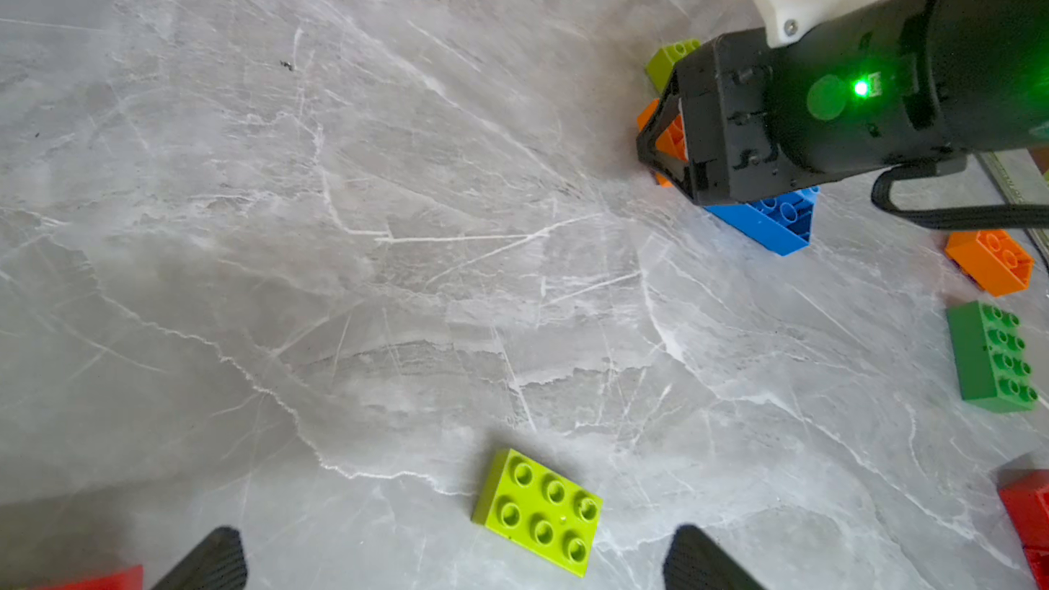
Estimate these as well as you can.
Along whichever side is longest, how long is the lime brick located at (541, 511)? -> Around 52 millimetres
Which lies at a shorter distance from the camera: the lime brick located at (541, 511) or the orange lego brick located at (988, 255)? -> The lime brick
